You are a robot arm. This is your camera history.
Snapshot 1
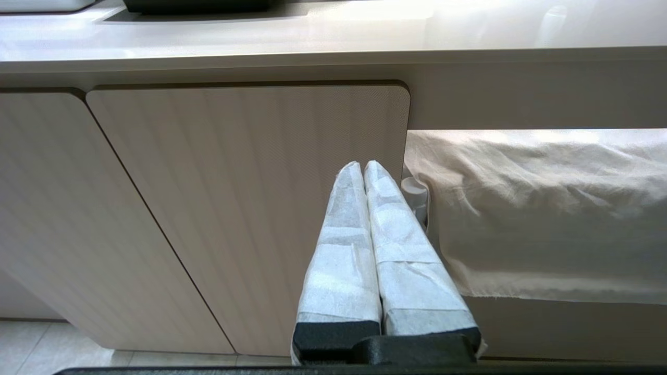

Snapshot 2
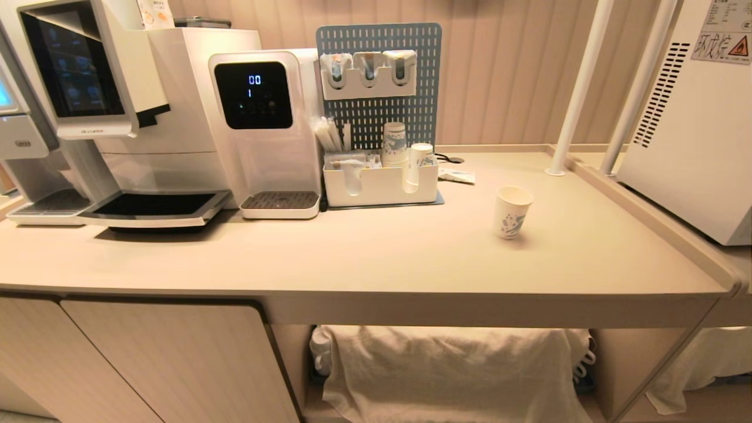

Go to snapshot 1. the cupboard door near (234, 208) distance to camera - 21.6 in
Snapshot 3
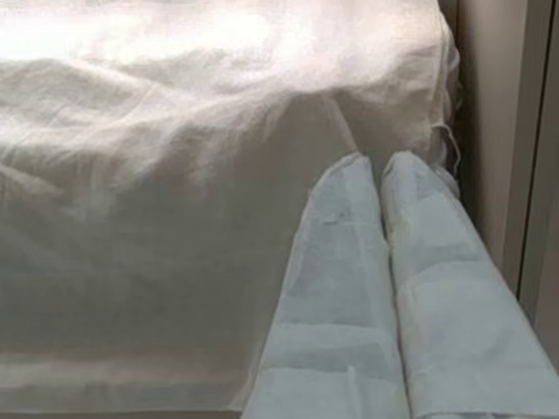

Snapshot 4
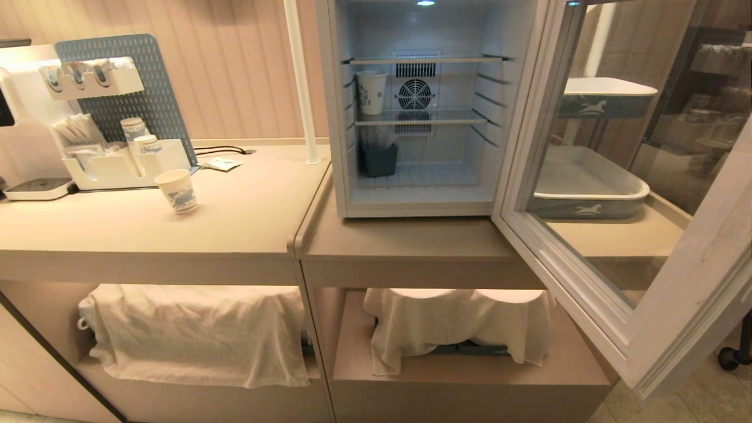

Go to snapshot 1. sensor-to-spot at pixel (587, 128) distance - 17.0 in
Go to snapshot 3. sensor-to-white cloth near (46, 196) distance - 31.0 in
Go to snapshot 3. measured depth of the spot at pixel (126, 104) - 31.4 in
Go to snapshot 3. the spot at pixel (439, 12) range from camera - 31.4 in
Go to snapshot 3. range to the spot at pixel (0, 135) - 31.5 in
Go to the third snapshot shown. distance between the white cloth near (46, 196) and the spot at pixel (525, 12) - 17.6 in
